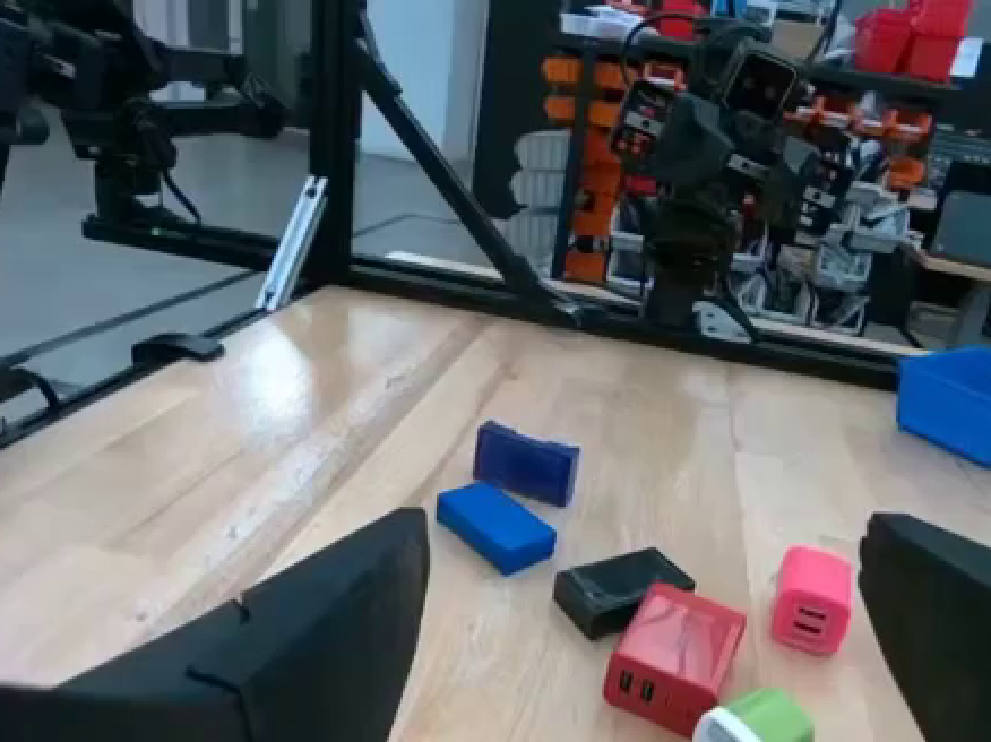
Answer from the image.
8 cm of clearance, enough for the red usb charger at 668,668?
yes
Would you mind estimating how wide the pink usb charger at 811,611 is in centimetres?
3 cm
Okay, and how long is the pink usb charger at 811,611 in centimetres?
5 cm
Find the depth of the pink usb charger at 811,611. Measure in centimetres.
34 cm
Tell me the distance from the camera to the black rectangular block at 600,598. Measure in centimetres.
34 cm
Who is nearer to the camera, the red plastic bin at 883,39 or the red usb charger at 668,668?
the red usb charger
